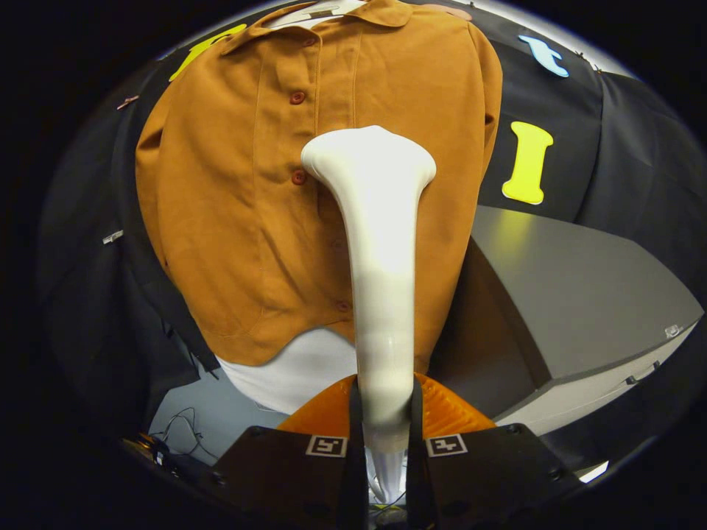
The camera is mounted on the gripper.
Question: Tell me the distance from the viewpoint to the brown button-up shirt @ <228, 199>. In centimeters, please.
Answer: Somewhere near 21.9 cm.

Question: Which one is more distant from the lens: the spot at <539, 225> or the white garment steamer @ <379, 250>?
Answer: The spot at <539, 225> sits farther back.

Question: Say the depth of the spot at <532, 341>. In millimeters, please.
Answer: Estimated at 96 mm.

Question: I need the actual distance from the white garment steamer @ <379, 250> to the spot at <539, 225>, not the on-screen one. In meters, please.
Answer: I'd say 0.293 m.

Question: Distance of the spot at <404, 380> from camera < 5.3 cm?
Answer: no

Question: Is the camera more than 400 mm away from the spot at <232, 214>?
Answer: no

